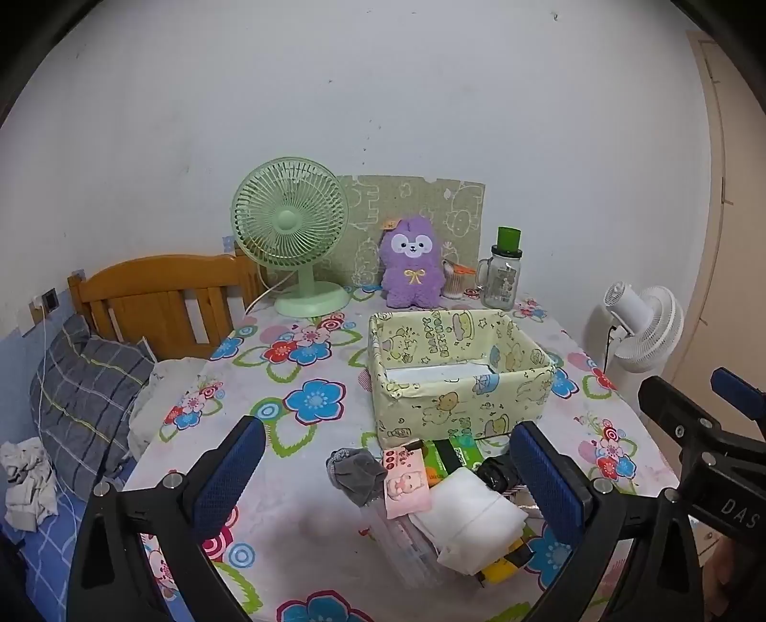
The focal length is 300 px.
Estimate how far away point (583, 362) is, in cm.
46.3
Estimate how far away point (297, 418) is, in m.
0.352
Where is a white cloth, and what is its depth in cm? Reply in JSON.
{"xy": [472, 523], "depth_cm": 19.2}
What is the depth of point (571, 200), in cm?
64.4
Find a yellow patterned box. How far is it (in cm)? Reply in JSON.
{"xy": [485, 405], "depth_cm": 28.8}
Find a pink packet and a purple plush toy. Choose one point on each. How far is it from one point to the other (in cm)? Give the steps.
Pink packet: pixel (405, 482), depth ≈ 23.9 cm
Purple plush toy: pixel (413, 277), depth ≈ 62.0 cm
Difference in the image plane ≈ 25.7 cm
Depth difference = 62.0 - 23.9 = 38.1 cm
Total distance = √(difference in the image plane² + depth difference²) = √(25.7² + 38.1²) = 46.0 cm
